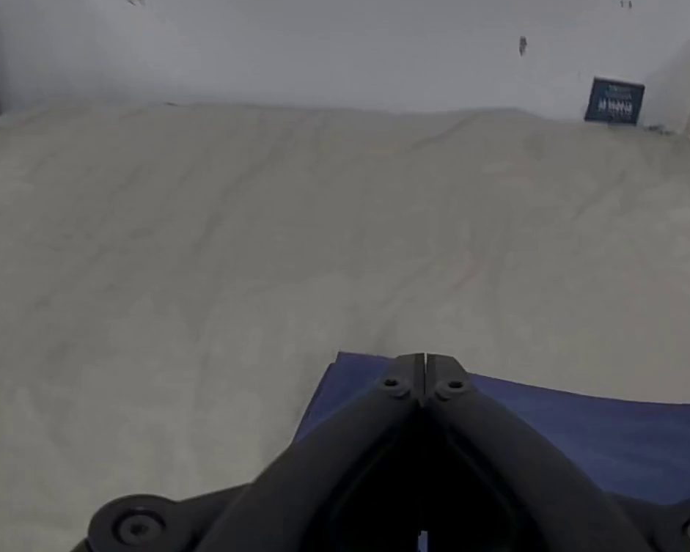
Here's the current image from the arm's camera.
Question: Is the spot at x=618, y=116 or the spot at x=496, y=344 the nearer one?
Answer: spot at x=496, y=344

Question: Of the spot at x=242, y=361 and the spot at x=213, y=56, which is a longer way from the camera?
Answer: spot at x=213, y=56

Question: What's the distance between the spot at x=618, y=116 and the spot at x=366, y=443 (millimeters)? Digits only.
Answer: 1217

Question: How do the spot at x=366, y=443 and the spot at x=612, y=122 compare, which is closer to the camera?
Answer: spot at x=366, y=443

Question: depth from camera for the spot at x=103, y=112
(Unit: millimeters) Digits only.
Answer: 865

